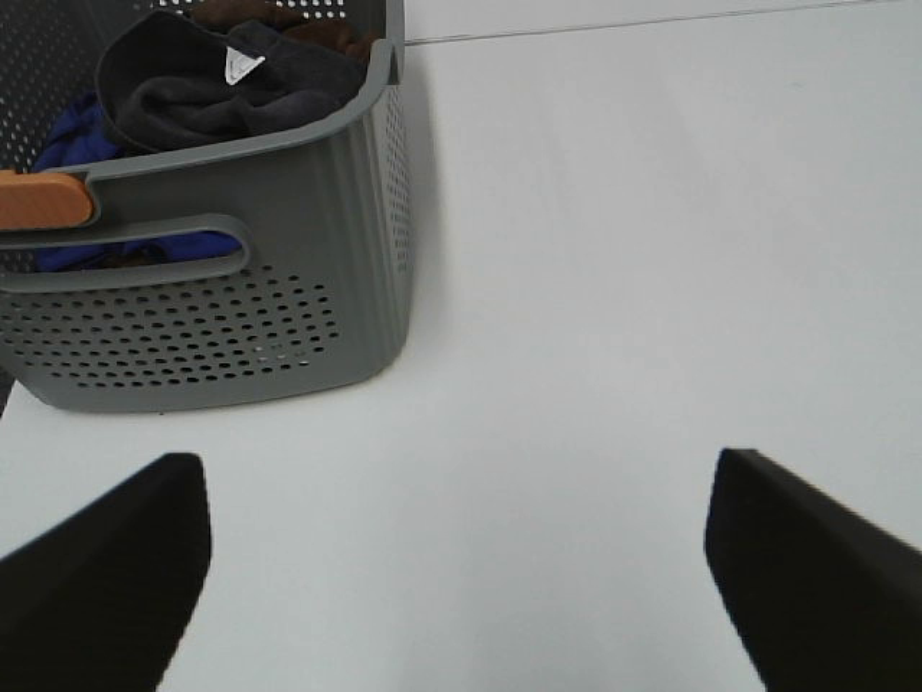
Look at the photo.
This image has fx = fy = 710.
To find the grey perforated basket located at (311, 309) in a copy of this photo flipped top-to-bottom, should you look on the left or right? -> left
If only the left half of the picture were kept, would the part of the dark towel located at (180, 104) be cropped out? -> no
